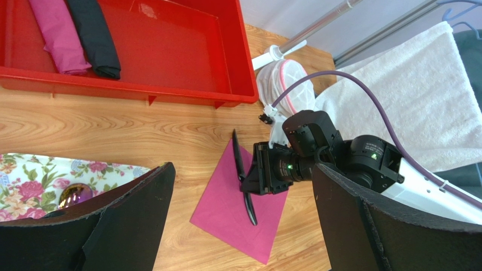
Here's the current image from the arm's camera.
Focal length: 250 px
[request] Nudging the magenta paper napkin at (x=51, y=11) so it sits nearer the image's vertical centre line means moving it which way, right or left?
1) right 2) left
[reply] 1
[request] To set a cup down as far from the floral tray at (x=37, y=176) as possible, which side of the image should it go on, left or right?
1) right 2) left
[reply] 1
